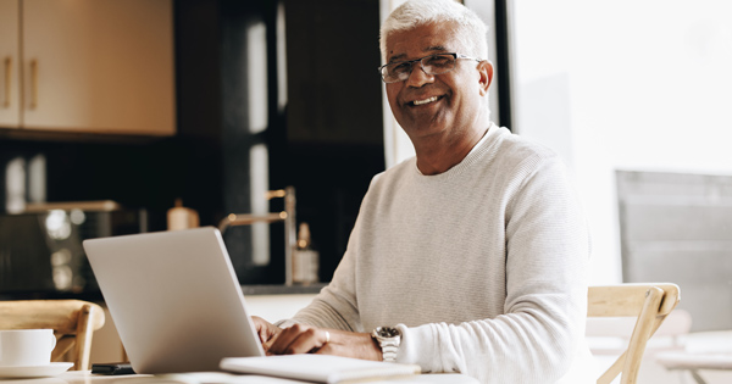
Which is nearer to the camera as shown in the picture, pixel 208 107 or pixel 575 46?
pixel 575 46

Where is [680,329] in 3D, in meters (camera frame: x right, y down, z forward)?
(0.88, 0.39, 2.14)

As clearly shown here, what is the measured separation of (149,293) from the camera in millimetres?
1053

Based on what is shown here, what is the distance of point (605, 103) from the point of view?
2.32 metres

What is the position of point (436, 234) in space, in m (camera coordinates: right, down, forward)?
(0.13, 0.08, 1.47)

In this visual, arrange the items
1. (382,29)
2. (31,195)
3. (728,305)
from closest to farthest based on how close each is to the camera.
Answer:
(382,29) < (728,305) < (31,195)

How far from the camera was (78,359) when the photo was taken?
4.79 ft

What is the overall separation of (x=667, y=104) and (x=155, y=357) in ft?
5.34

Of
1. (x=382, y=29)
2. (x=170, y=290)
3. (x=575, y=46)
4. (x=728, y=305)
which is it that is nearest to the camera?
(x=170, y=290)

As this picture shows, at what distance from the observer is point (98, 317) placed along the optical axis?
1.52 m

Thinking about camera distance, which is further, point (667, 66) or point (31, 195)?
point (31, 195)

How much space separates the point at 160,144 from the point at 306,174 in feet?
3.77

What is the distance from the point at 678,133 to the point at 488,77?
2.71ft

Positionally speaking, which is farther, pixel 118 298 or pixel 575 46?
pixel 575 46

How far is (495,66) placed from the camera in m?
2.72

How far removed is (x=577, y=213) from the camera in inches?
50.0

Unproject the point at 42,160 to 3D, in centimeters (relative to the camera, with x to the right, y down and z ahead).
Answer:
(-171, -17, 405)

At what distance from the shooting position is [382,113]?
3.24m

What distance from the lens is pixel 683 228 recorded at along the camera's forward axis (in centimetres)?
216

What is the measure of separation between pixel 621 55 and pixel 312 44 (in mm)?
1550

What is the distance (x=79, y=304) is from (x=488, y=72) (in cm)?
95

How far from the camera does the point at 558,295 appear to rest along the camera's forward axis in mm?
1149

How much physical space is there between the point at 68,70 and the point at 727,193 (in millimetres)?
3089
